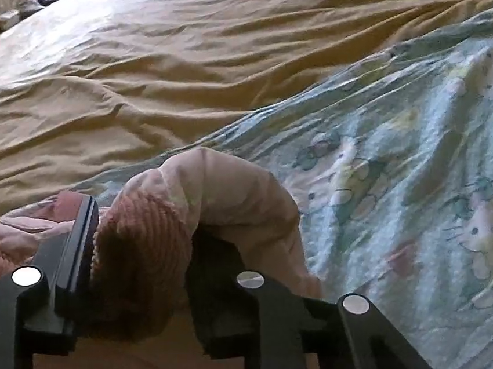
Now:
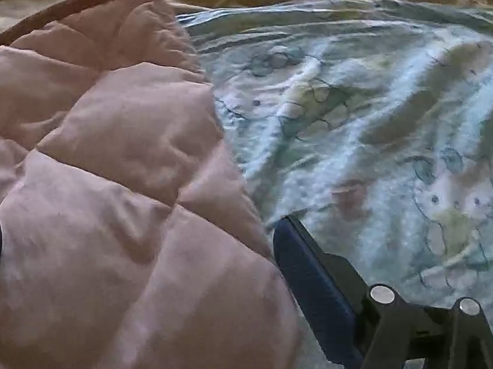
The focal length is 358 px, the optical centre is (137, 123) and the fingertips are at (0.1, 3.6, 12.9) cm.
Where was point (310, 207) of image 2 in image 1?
[372, 279]
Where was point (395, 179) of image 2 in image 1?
[439, 226]
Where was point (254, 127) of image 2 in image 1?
[314, 219]
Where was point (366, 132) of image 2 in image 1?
[407, 195]
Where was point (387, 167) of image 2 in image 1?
[430, 218]
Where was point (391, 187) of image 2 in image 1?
[436, 235]
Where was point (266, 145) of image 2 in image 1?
[327, 235]
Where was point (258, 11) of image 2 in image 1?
[292, 103]
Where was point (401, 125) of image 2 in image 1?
[435, 176]
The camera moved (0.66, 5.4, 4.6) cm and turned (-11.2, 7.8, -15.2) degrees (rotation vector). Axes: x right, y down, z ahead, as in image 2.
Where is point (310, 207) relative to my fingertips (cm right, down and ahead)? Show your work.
Same point in image 1: (372, 279)
Lens distortion: too large to triangulate
Depth by eye ~ 18.8 cm
Right of the camera ~ 10.1 cm
Down from the camera ~ 4.9 cm
Offset = (right, down, depth) - fingertips = (10.1, 4.9, 18.8) - (0.1, 3.6, 12.9) = (10.0, 1.3, 5.9) cm
Is that point where the fingertips would close? no
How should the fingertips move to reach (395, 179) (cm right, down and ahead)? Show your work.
Same point in image 1: (439, 226)
Lens distortion: too large to triangulate
Depth by eye ~ 18.5 cm
Right of the camera ~ 16.7 cm
Down from the camera ~ 3.6 cm
Offset = (right, down, depth) - fingertips = (16.7, 3.6, 18.5) - (0.1, 3.6, 12.9) = (16.6, 0.0, 5.6) cm
Is that point where the fingertips would close? no
